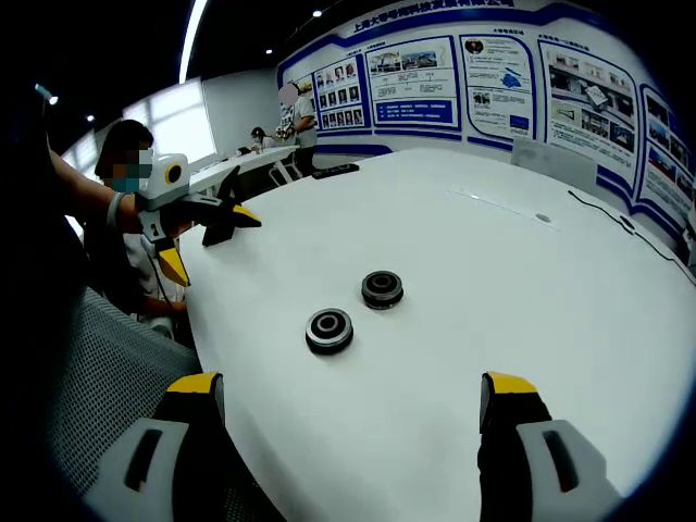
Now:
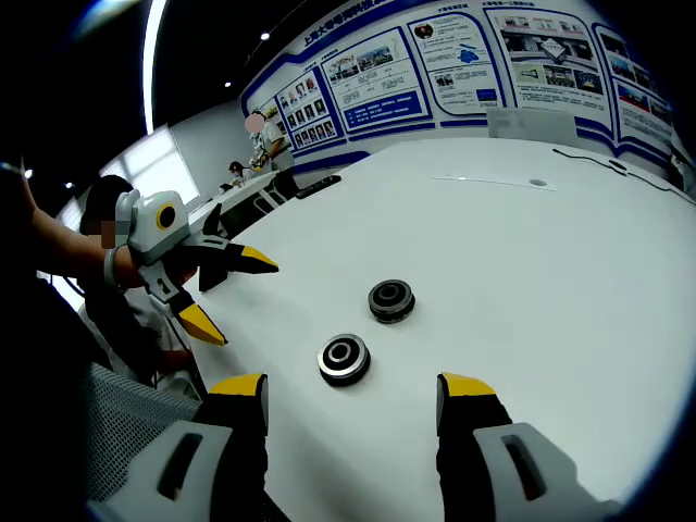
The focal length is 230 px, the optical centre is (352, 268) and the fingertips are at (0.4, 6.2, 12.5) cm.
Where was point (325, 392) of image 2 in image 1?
[307, 356]
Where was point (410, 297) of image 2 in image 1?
[400, 289]
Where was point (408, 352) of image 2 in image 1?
[388, 337]
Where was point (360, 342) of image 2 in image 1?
[347, 318]
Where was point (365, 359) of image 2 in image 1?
[348, 334]
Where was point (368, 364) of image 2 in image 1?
[350, 339]
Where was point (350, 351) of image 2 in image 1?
[337, 324]
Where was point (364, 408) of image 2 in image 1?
[340, 377]
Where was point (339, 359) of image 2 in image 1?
[326, 329]
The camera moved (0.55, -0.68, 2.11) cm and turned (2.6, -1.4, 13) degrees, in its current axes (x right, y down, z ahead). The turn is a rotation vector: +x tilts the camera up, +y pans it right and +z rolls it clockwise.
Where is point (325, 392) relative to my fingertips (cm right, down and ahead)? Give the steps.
Same point in image 1: (307, 356)
Lens distortion: too large to triangulate
Depth by eye ≈ 16.9 cm
Right of the camera ≈ -2.2 cm
Down from the camera ≈ 10.2 cm
From the fingertips = (right, down, depth) − fingertips = (-2.2, 10.2, 16.9) − (0.4, 6.2, 12.5) = (-2.6, 4.0, 4.4) cm
Would the fingertips close on that exact spot? no
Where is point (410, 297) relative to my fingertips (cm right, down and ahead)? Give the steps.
Same point in image 1: (400, 289)
Lens distortion: small
With the camera's turn undone = (400, 289) rotated by (-2.6, 1.4, -13) degrees = (411, 288)
Disparity in y = 288 − 297 = -9 px, too small to triangulate
Depth by eye ≈ 20.4 cm
Right of the camera ≈ 5.3 cm
Down from the camera ≈ 2.7 cm
From the fingertips = (right, down, depth) − fingertips = (5.3, 2.7, 20.4) − (0.4, 6.2, 12.5) = (4.9, -3.5, 7.9) cm
Would the fingertips close on that exact spot? no
